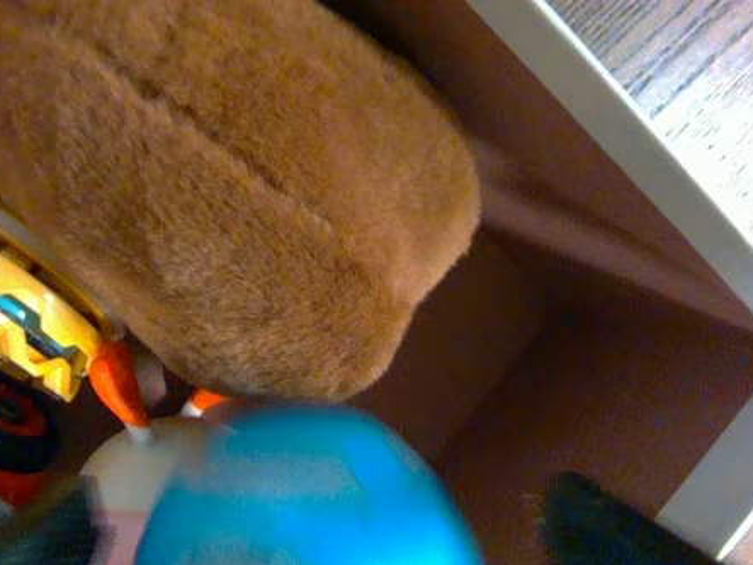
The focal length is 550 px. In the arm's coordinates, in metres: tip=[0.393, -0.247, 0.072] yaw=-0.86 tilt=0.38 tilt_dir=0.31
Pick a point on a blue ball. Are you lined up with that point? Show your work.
Blue ball: at (293, 494)
Where the gripper would land: (324, 503)
Offset right in the image: about -0.006 m
Offset up in the image: about 0.008 m
Image right, in the arm's axes = (cos(yaw), sin(yaw)) = (cos(-0.86), sin(-0.86)) = (0.652, -0.758)
Image up, in the arm's axes = (-sin(yaw), cos(yaw)) = (0.758, 0.652)
Move = offset right * image right + offset up * image up = -0.006 * (0.652, -0.758) + 0.008 * (0.758, 0.652) = (0.002, 0.010) m
Goal = tip + move = (0.393, -0.247) + (0.002, 0.010) = (0.395, -0.237) m
Distance to move = sqrt(0.002^2 + 0.010^2) = 0.010 m
Lined up (within 0.02 m)? 0.010 < 0.02, so yes
